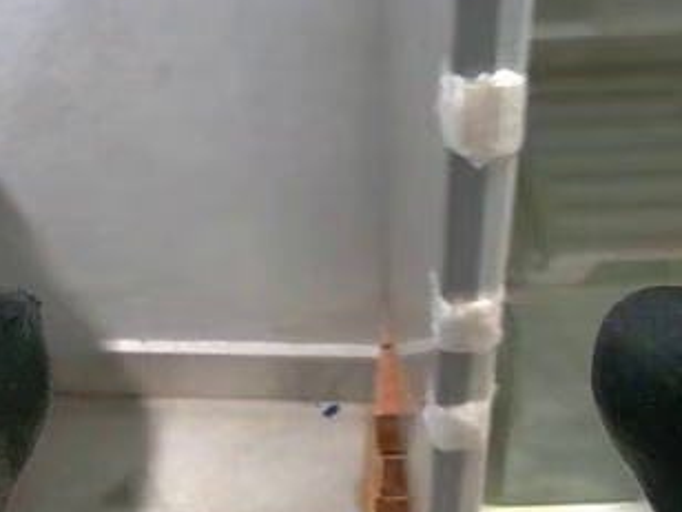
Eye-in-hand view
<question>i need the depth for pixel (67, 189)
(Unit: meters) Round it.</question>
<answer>Around 0.99m.</answer>
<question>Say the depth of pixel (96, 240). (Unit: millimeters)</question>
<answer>Looks like 1030mm.</answer>
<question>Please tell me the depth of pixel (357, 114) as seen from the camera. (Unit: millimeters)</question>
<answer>Estimated at 926mm.</answer>
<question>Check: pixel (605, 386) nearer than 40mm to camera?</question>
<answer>no</answer>
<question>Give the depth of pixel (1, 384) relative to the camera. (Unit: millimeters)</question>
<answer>About 86mm.</answer>
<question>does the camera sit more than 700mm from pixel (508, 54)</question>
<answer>no</answer>
